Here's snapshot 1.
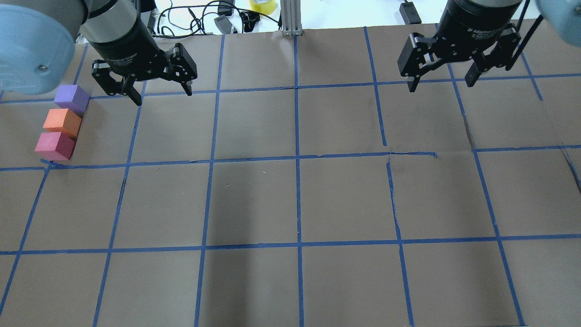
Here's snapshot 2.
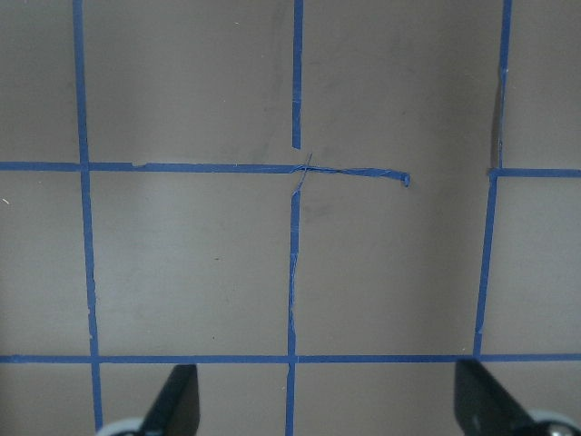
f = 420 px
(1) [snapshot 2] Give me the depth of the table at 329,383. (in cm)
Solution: ~53.6 centimeters
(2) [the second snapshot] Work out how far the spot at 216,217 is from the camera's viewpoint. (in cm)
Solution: ~50.0 centimeters
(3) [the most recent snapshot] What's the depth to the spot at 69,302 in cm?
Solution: ~50.8 centimeters
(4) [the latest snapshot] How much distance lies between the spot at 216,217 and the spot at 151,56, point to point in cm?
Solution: ~19.4 centimeters
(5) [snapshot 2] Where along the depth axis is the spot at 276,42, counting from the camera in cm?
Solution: ~47.3 centimeters
